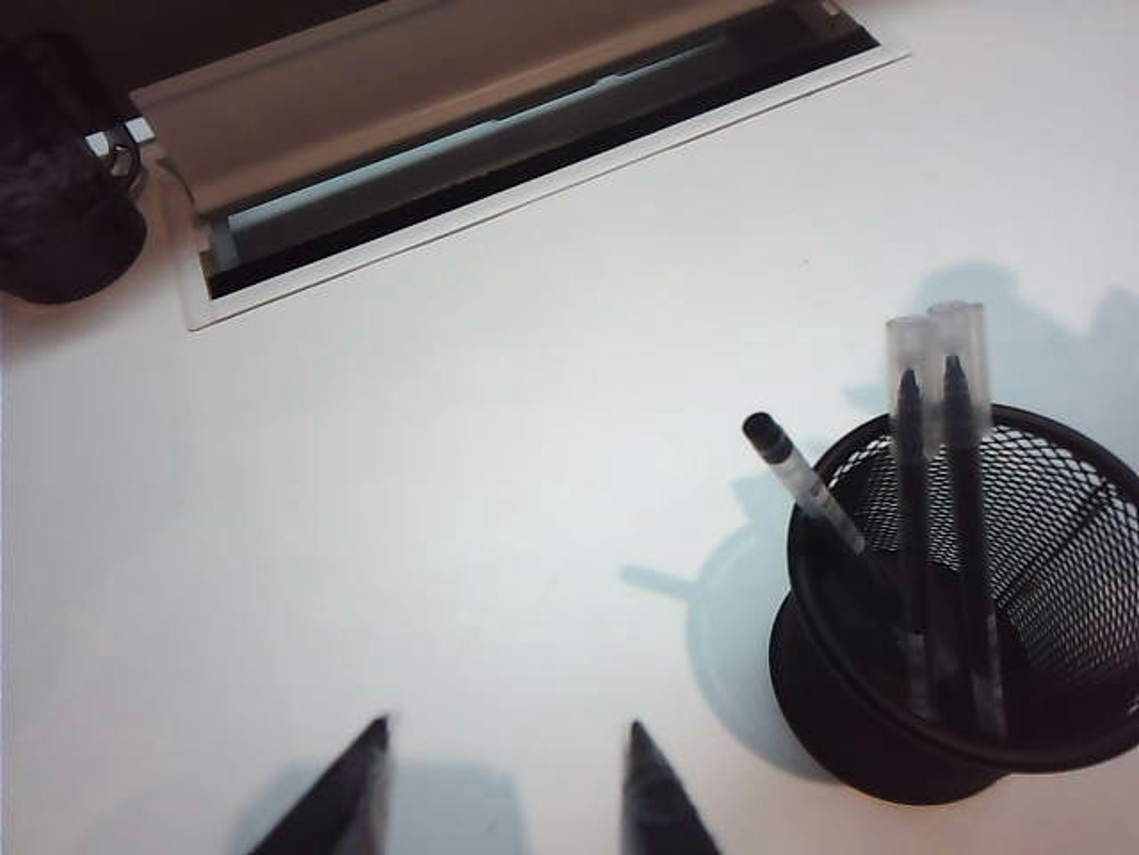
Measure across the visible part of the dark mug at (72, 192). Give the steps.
Real size ≈ 12.3 cm
Endpoints: (72, 41), (72, 300)
Size in the image = 300 − 41 = 259 px
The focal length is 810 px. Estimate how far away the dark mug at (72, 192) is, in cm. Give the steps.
Distance = focal length × real size ÷ size in the image = 810 × 12.3 ÷ 259 = 38.5 cm
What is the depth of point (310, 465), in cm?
34.1
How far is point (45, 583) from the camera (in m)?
0.327
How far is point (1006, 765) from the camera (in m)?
0.169
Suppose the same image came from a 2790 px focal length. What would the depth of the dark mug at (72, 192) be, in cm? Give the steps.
Distance = focal length × real size ÷ size in the image = 2790 × 12.3 ÷ 259 = 132.5 cm
